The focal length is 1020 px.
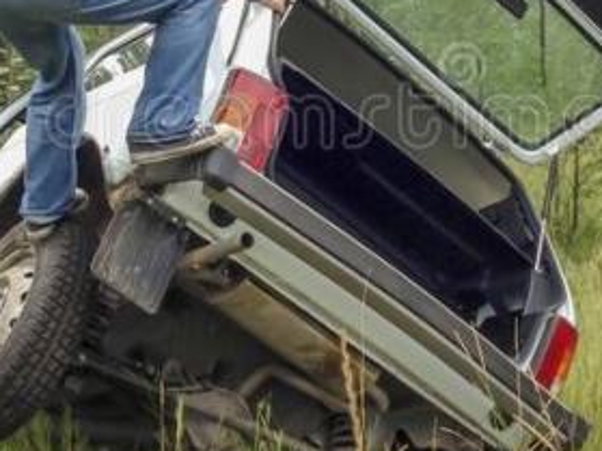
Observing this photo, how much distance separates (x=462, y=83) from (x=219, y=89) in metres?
1.39

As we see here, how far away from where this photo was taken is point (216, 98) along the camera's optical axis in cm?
293

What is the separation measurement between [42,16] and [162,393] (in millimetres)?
1214

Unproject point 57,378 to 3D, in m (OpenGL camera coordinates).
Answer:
(-0.65, -0.41, -2.83)

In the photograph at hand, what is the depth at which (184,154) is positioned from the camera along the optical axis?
2.63 metres

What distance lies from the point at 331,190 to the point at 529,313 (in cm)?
107

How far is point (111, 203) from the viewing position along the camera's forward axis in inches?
120

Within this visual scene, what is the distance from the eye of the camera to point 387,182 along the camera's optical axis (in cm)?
408

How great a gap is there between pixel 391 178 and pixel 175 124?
57.6 inches

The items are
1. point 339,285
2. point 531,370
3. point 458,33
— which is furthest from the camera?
point 458,33

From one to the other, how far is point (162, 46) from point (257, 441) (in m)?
1.16

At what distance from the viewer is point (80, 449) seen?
3.43m

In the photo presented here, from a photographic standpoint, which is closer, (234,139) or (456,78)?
(234,139)

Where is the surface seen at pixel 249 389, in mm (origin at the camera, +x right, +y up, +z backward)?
(-149, -482, -3045)

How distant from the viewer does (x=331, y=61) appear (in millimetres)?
4235

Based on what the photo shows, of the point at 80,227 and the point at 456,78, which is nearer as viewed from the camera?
the point at 80,227

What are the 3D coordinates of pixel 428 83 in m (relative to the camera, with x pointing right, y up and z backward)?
(0.50, 0.56, -3.99)

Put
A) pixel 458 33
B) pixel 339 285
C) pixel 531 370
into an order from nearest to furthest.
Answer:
pixel 339 285 → pixel 531 370 → pixel 458 33

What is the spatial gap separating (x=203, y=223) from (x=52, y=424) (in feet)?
4.65

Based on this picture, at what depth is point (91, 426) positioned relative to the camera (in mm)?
3183

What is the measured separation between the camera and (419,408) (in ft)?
9.80

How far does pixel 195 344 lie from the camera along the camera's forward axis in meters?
3.13

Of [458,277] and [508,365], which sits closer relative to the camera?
[508,365]
